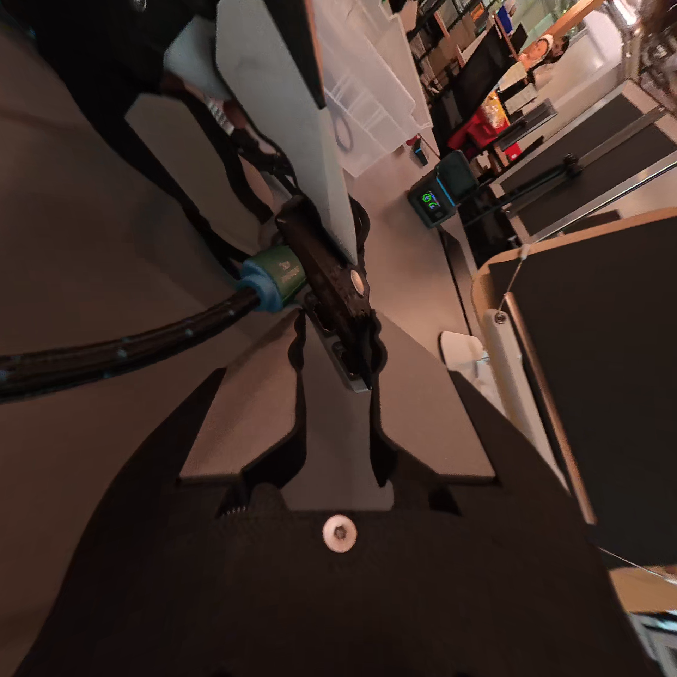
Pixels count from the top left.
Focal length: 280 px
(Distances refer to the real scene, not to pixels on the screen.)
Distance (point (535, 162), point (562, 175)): 9.1 cm
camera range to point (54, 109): 14.9 cm
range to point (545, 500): 5.9 cm
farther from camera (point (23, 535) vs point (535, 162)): Point (535, 162)
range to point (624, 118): 60.3 cm
